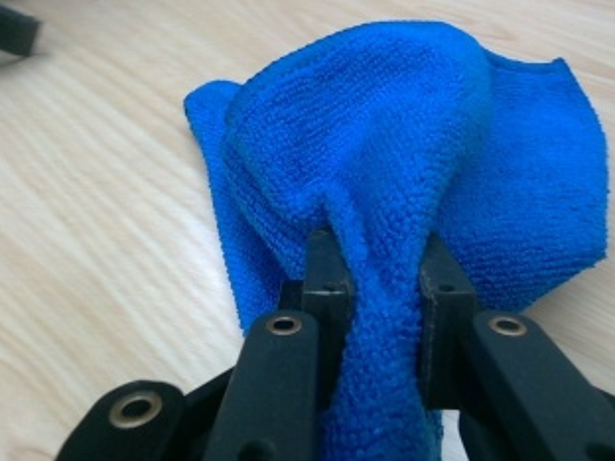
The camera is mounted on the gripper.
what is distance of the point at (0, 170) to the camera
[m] 0.209 meters
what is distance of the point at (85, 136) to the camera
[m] 0.216 meters
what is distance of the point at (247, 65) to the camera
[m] 0.237 meters
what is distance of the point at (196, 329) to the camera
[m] 0.148 meters
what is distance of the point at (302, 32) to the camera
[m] 0.250 meters
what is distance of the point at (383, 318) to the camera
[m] 0.079 meters
